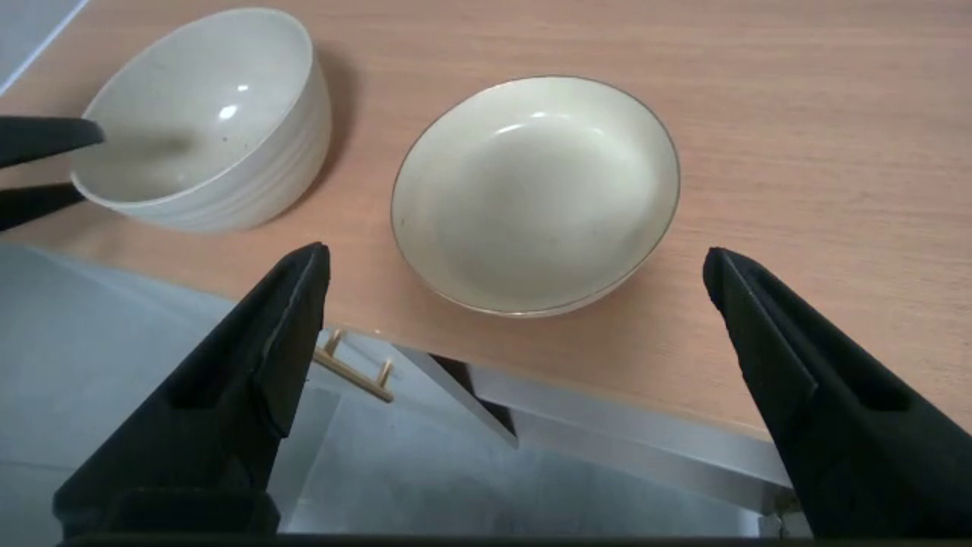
the deep bowl near (205, 123) measured width - 5.8 in
farther one between the deep bowl near (205, 123) and the shallow bowl near (535, 193) - the deep bowl
3D dist the deep bowl near (205, 123) to the shallow bowl near (535, 193) - 9.3 in
